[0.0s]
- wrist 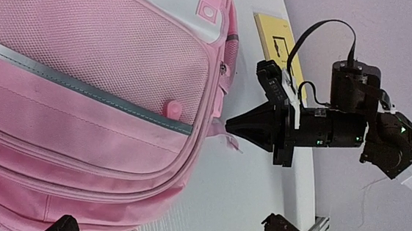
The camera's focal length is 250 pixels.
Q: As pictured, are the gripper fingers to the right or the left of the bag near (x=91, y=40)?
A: Right.
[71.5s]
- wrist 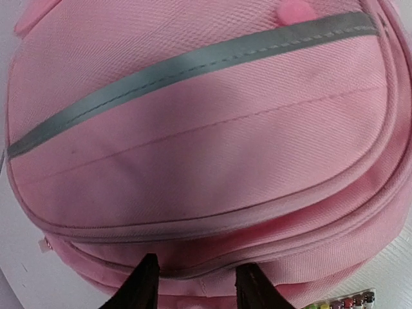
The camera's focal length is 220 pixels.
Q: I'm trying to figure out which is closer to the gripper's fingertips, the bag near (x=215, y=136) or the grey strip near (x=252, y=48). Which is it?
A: The bag.
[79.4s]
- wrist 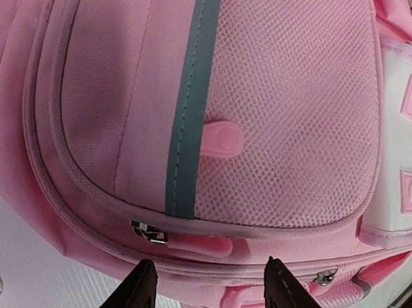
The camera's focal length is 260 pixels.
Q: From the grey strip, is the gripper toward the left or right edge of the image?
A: Right.
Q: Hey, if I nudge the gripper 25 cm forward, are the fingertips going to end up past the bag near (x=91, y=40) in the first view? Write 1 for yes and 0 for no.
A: 1
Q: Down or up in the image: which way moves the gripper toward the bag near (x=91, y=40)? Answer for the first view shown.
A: Up.
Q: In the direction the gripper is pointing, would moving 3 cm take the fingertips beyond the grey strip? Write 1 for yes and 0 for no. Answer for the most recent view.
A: 1
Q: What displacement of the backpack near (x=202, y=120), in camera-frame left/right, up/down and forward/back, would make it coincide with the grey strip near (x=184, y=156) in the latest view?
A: 0.6 cm to the left / 1.3 cm down / 0.0 cm back.
